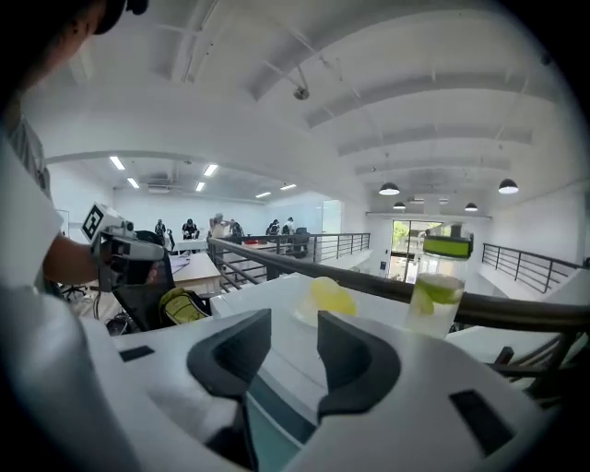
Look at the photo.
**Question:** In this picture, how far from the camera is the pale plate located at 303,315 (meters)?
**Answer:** 0.24m

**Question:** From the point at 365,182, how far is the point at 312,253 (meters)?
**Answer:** 4.17m

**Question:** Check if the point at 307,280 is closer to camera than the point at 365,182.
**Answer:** yes

